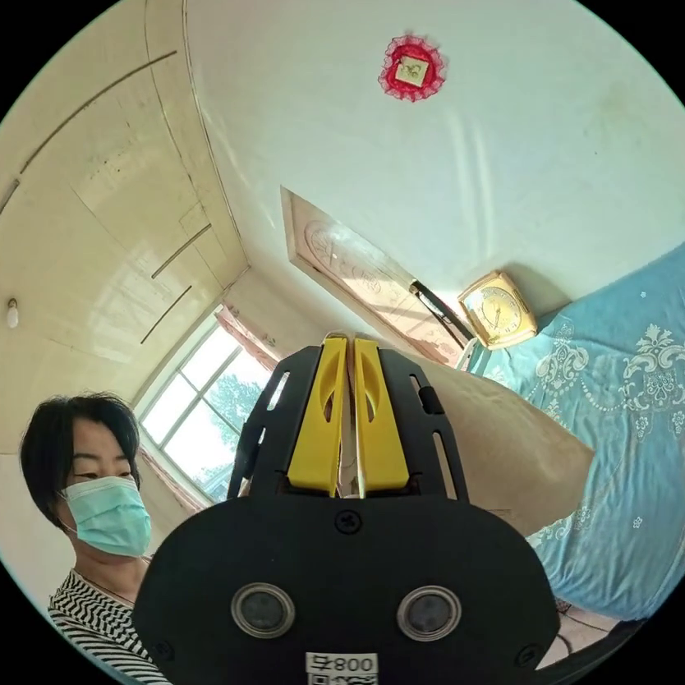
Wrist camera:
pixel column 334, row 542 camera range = 40 mm
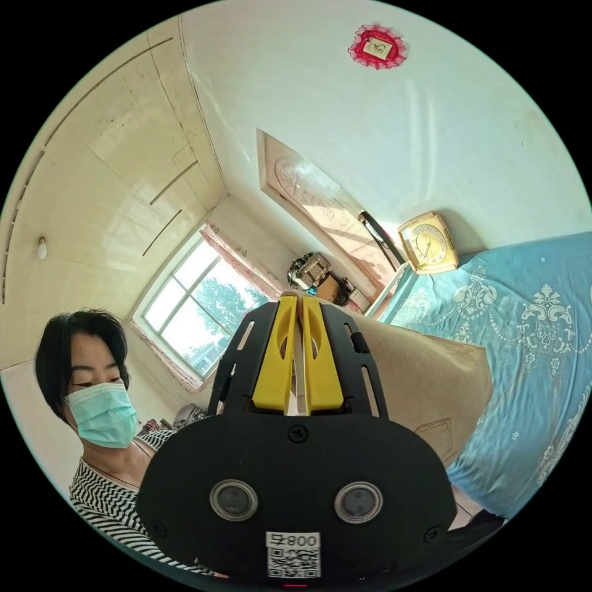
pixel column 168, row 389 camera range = 2737 mm
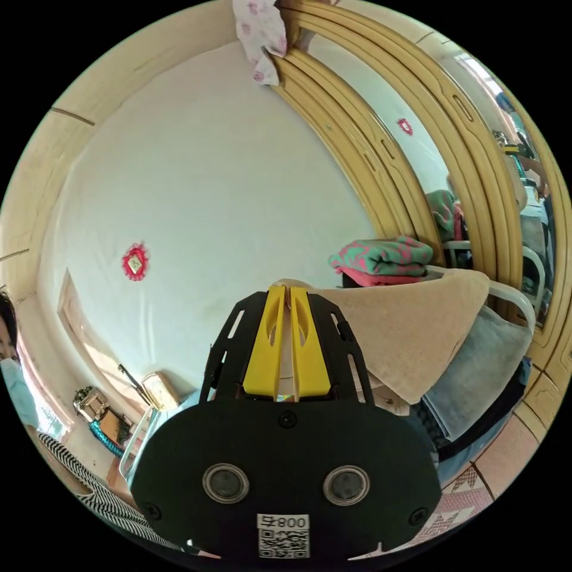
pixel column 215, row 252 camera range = 775 mm
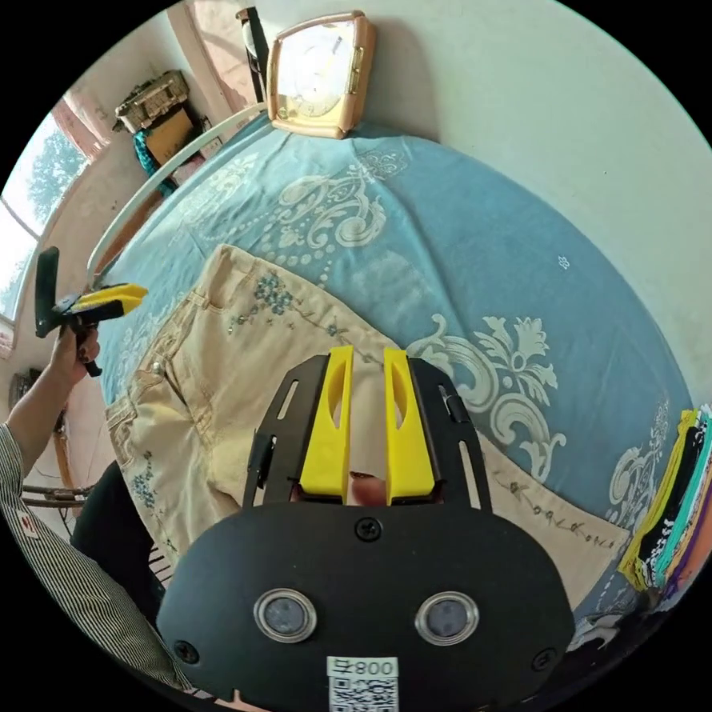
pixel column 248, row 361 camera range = 251 mm
